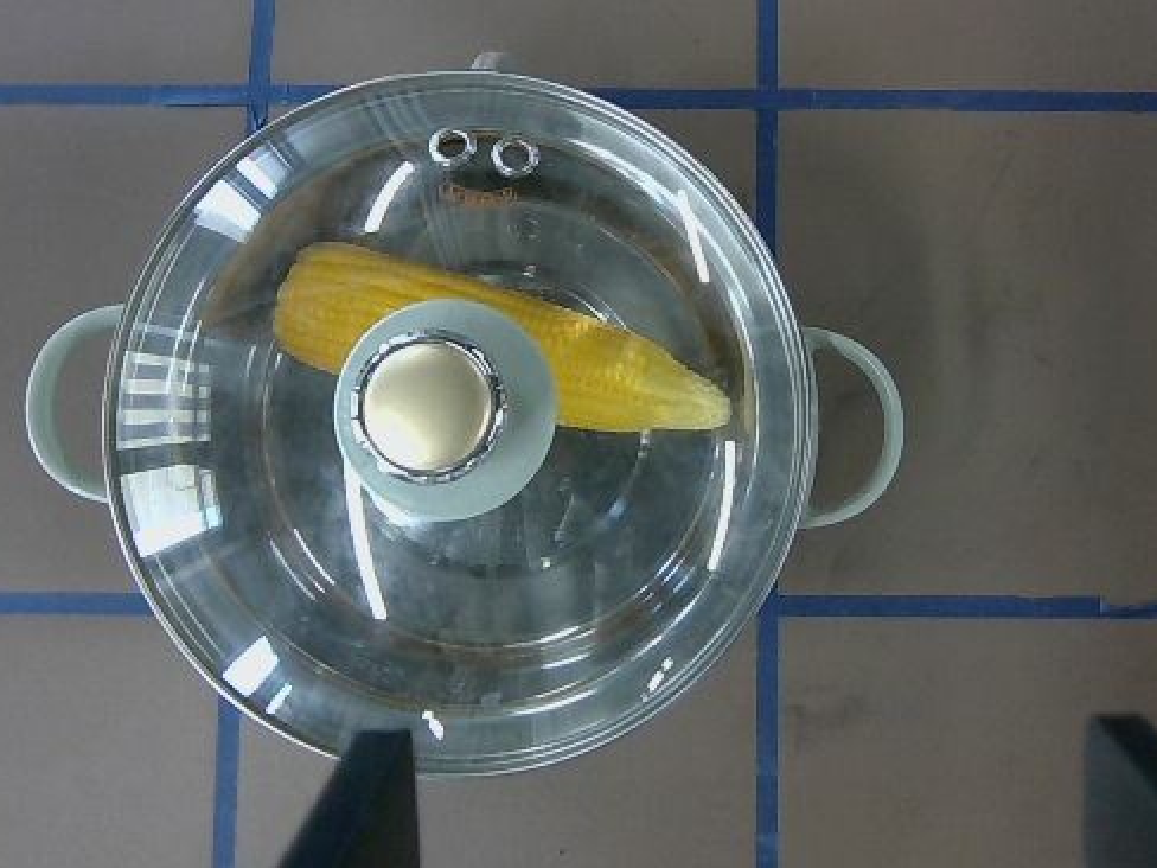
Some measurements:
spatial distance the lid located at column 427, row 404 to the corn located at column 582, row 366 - 11 cm.
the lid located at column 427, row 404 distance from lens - 32 cm.
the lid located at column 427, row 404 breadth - 24 cm.
